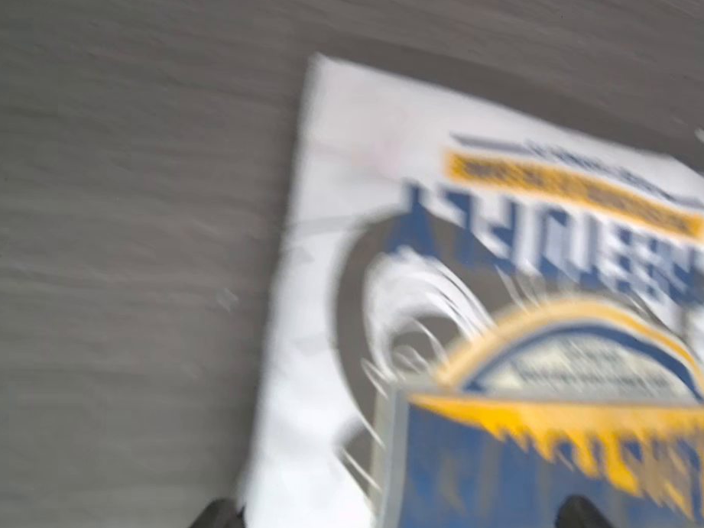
how far behind the surface at (121, 394), depth-wise, is the surface at (591, 319)?

It's 3.4 cm deeper.

how far behind the surface at (430, 292), depth-wise, is the surface at (542, 69)?

It's 3.8 cm deeper.

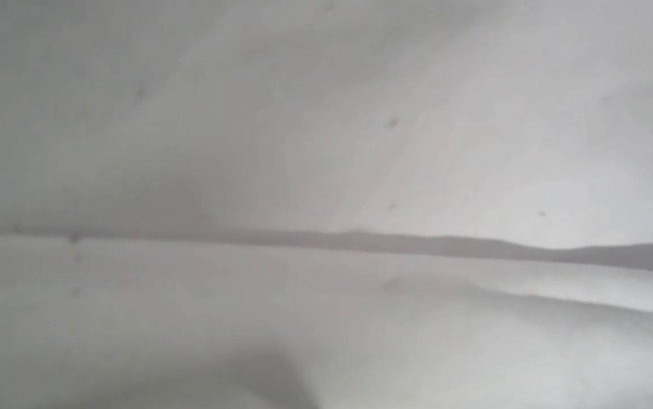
how far behind the surface at (252, 92), depth-wise, is the surface at (615, 405)?

It's 2.8 cm deeper.

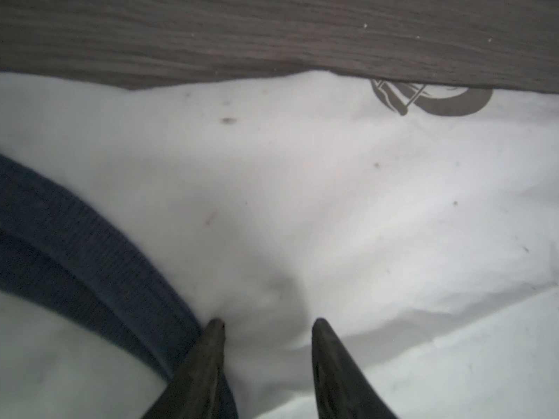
how far behind the surface at (308, 264), depth-wise, is the surface at (472, 249)?

It's 2.8 cm deeper.

